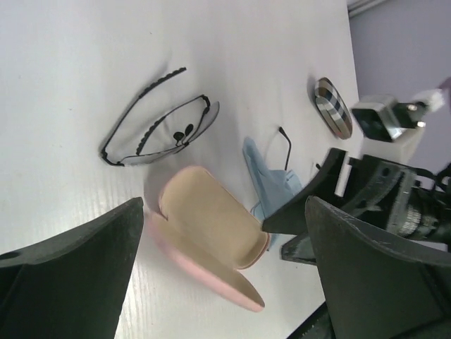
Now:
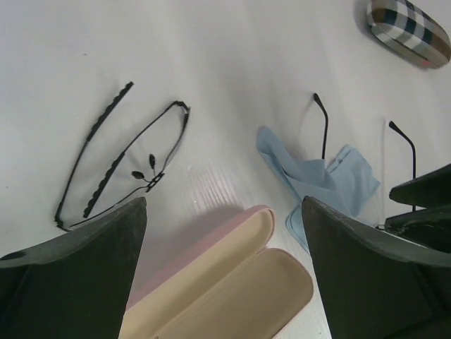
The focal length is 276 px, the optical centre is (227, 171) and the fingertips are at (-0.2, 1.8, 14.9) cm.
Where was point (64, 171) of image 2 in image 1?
[116, 115]
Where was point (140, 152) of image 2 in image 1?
[172, 122]
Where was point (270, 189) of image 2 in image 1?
[246, 183]
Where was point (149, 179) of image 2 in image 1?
[178, 144]
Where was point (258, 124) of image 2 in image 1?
[246, 134]
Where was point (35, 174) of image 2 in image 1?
[95, 109]
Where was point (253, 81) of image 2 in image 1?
[248, 104]
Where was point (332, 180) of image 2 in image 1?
[289, 186]
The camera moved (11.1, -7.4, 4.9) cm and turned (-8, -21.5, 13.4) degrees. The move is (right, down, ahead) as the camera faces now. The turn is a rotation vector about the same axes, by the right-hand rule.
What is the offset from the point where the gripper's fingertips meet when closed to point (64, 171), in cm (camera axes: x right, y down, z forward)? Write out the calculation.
Match in image 1: (116, 115)
Lens distortion: small
Corrected for the turn = (116, 115) rotated by (8, 21.5, -13.4) degrees = (209, 94)
Shift in x = 209 - 64 = 145 px
Pixels from centre = 209 - 227 = -18 px
Depth = (focal length * move right - pixels from centre * move ahead) / shift = (276 * 11.1 - (-18) * 4.9) / 145 = (3063.6 - (-88.2)) / 145 = 3151.8 / 145 = 21.7 cm
Right of the camera: about -13.0 cm
Down from the camera: about 0.0 cm
From the fingertips = (right, down, depth) - fingertips = (-13.0, 0.0, 21.7) - (-0.2, 1.8, 14.9) = (-12.8, -1.8, 6.8) cm
If I closed now, would that point be between the fingertips? no
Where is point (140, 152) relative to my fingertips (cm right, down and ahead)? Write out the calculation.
Match in image 1: (172, 122)
Lens distortion: small
Corrected for the turn = (172, 122) rotated by (8, 21.5, -13.4) degrees = (261, 84)
Shift in x = 261 - 140 = 121 px
Pixels from centre = 261 - 227 = 34 px
Depth = (focal length * move right - pixels from centre * move ahead) / shift = (276 * 11.1 - 34 * 4.9) / 121 = (3063.6 - 166.6) / 121 = 2897 / 121 = 23.9 cm
Right of the camera = (x - centre x) * depth / focal length = (140 - 227) * 23.9 / 276 = -7.5 cm
Down from the camera = (y - centre y) * depth / focal length = (152 - 171) * 23.9 / 276 = -1.6 cm
From the fingertips = (right, down, depth) - fingertips = (-7.5, -1.6, 23.9) - (-0.2, 1.8, 14.9) = (-7.3, -3.4, 9.0) cm
If I closed now, would that point be between the fingertips? no
